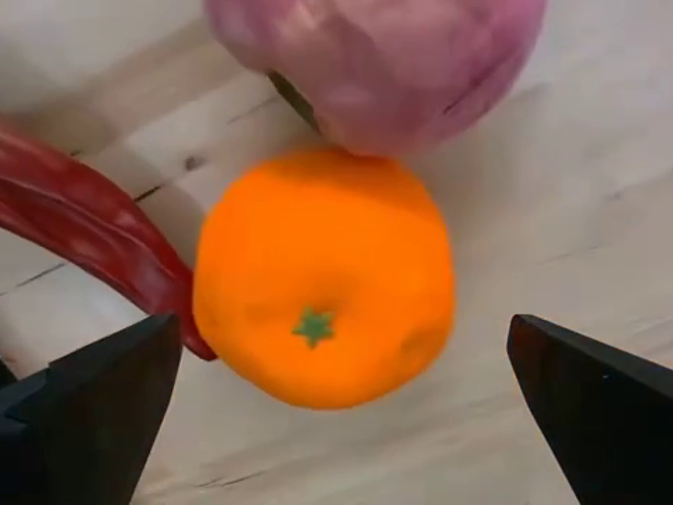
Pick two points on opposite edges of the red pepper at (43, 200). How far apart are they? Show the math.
Actual size ≈ 2.8 cm
Edges: (22, 236), (70, 157)
Size in the image = √((70 - 22)² + (236 - 157)²) = 92 px
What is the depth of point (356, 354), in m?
0.129
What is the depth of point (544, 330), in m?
0.094
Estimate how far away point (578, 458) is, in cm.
8.4
